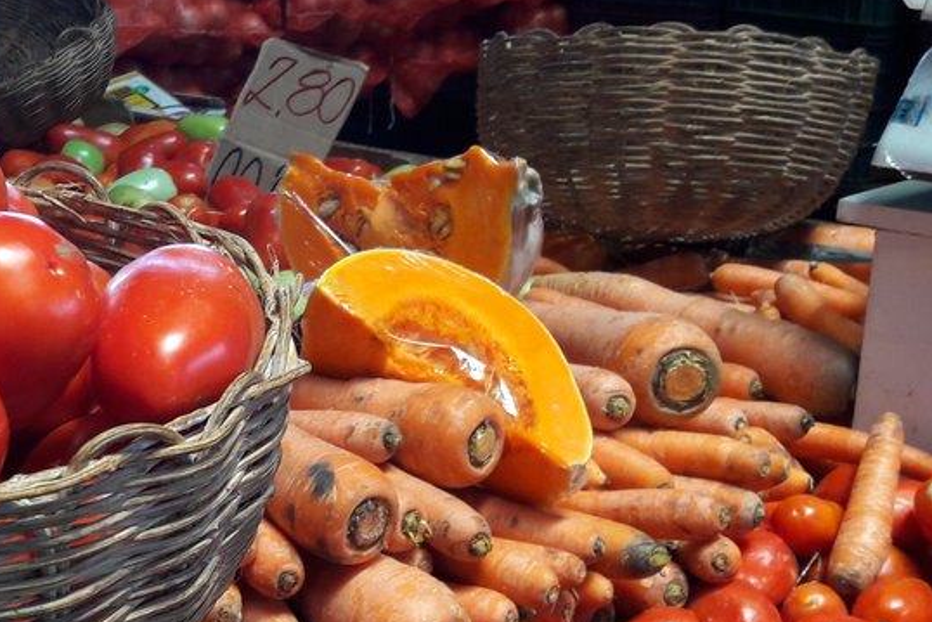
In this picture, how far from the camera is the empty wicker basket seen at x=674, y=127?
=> 128.4 centimeters.
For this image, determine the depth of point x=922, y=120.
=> 106.3 centimeters.
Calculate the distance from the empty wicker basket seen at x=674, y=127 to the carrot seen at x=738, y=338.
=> 17.0 centimeters.
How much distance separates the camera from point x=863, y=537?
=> 100.5 centimeters.
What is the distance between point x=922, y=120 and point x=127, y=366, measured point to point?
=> 61.0 centimeters.
